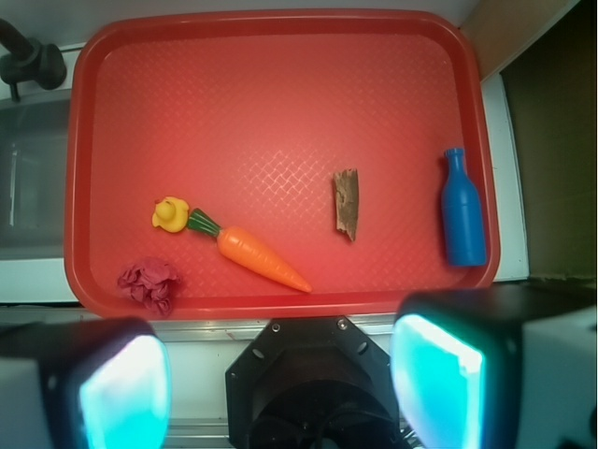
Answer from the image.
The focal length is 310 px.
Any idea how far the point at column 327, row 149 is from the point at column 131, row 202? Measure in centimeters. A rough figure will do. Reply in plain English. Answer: The Euclidean distance from the point at column 327, row 149 to the point at column 131, row 202 measures 20 centimeters.
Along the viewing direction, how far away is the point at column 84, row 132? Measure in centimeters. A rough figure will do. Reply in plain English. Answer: The range from the camera to the point at column 84, row 132 is 30 centimeters.
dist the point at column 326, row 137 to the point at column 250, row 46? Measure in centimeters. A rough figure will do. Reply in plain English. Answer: The distance separating the point at column 326, row 137 and the point at column 250, row 46 is roughly 13 centimeters.
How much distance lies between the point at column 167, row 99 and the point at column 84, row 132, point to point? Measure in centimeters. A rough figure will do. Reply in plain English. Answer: The vector from the point at column 167, row 99 to the point at column 84, row 132 has a length of 9 centimeters.
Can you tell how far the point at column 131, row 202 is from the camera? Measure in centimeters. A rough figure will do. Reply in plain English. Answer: In this image, the depth of the point at column 131, row 202 is roughly 30 centimeters.
